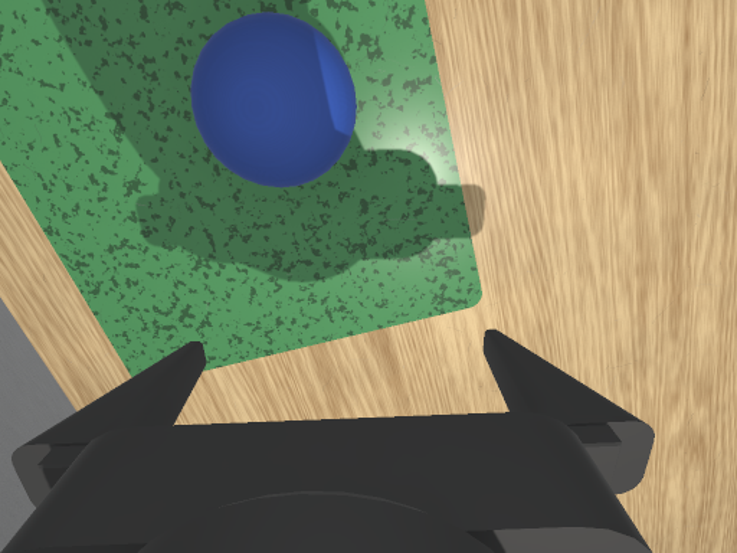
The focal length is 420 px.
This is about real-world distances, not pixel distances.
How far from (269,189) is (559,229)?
6.26 inches

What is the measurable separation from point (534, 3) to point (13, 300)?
1.074 ft

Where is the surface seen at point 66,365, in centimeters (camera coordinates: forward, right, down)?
(27.0, -19.6, 5.7)

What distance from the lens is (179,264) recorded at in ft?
0.788

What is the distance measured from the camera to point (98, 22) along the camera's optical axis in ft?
0.634

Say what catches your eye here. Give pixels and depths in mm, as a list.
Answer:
- ball (274, 100): 144 mm

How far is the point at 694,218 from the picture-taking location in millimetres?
226

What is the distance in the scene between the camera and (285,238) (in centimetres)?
23.3

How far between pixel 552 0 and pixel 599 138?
0.068 meters

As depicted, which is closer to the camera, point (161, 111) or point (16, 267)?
point (161, 111)

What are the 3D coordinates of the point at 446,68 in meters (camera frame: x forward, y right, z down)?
(0.199, 0.038, -0.099)

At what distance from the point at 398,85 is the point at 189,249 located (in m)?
0.144

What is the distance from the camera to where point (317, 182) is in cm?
22.0

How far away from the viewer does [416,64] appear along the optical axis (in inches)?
7.79

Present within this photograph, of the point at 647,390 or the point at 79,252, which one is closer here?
the point at 79,252

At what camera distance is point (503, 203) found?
0.736 feet

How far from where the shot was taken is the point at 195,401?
0.919 ft

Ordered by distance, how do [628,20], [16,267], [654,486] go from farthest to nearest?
1. [654,486]
2. [16,267]
3. [628,20]
